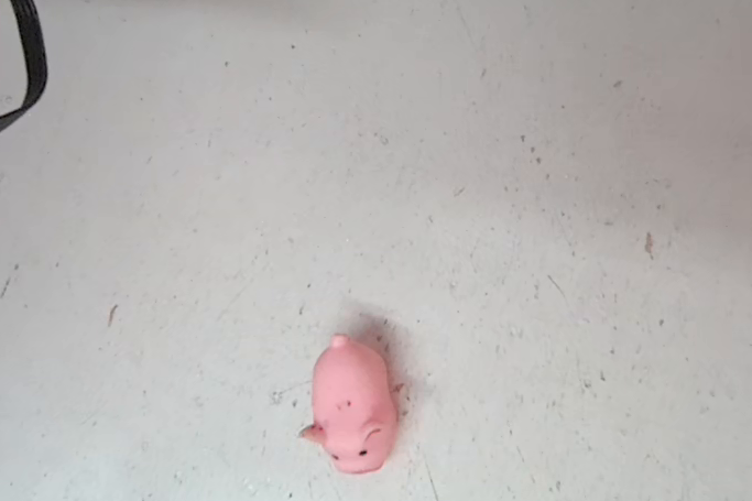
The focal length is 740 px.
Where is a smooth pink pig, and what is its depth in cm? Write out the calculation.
Position in the image: (355, 407)
Edges: (311, 397), (398, 415)
Apparent size = √((398 - 311)² + (415 - 397)²) = 89 px
Real size ≈ 3.4 cm
Depth = focal length · real size / apparent size = 740 · 3.4 / 89 = 28.3 cm
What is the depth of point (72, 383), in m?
0.356
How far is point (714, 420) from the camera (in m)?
0.269
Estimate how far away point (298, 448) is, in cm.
31.4
